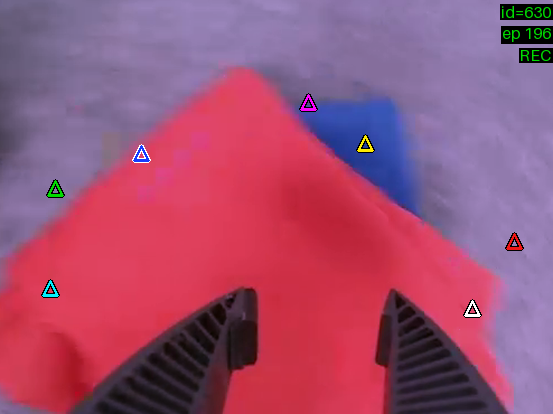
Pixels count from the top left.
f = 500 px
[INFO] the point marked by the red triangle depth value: 32.8 cm.
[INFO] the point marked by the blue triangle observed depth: 20.8 cm.
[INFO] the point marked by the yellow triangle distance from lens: 28.7 cm.
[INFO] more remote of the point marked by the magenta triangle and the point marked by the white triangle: The point marked by the magenta triangle.
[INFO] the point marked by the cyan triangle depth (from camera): 18.3 cm.
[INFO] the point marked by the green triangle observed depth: 26.3 cm.
